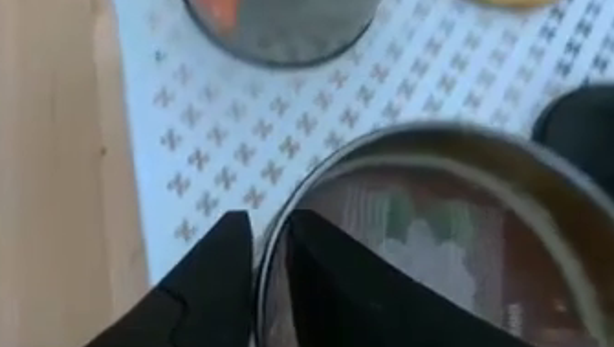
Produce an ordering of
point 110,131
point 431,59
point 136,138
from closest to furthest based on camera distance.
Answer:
1. point 136,138
2. point 431,59
3. point 110,131

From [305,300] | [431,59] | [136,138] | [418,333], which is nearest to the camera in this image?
[418,333]

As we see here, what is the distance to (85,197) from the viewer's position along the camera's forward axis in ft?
1.033

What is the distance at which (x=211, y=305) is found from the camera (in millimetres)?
68

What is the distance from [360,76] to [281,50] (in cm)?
3.2

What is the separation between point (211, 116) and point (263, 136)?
0.019 meters

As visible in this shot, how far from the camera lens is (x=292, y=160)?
20.1 cm

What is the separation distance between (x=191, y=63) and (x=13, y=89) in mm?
179

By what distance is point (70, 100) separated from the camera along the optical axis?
33.0 cm

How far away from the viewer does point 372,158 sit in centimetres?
12.2

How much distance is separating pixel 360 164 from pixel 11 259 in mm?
247

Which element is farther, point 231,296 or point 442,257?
point 442,257

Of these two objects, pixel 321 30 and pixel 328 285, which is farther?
pixel 321 30

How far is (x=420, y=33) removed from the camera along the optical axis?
22.8cm

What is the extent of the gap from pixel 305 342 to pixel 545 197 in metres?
0.060

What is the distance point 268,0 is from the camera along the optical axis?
6.97 inches

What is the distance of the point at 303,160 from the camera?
202 millimetres

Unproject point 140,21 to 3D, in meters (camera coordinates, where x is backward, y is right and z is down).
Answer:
(-0.204, -0.060, -0.055)

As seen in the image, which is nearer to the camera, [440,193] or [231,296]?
[231,296]

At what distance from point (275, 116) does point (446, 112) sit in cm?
6.2

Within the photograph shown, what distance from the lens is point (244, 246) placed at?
0.287 feet

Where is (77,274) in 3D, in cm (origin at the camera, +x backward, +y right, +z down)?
(-30.2, -12.2, 5.4)

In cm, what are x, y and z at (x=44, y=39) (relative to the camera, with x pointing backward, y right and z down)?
(-33.7, -16.0, -8.2)
